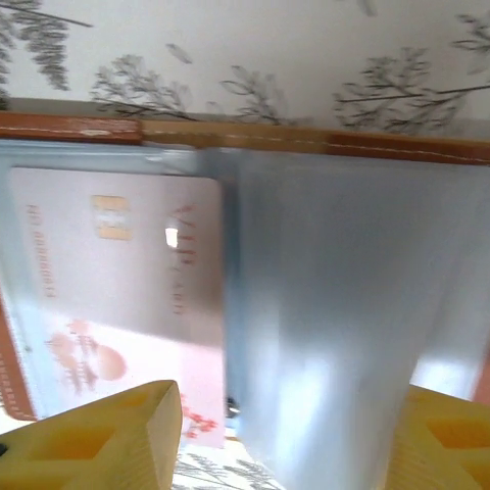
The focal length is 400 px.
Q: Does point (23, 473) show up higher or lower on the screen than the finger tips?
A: Lower
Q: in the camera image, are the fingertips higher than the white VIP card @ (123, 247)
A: No
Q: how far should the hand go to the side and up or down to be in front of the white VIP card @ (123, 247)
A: Left: 1.5 inches and up: 1.1 inches
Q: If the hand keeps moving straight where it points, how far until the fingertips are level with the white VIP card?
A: 0.9 inches
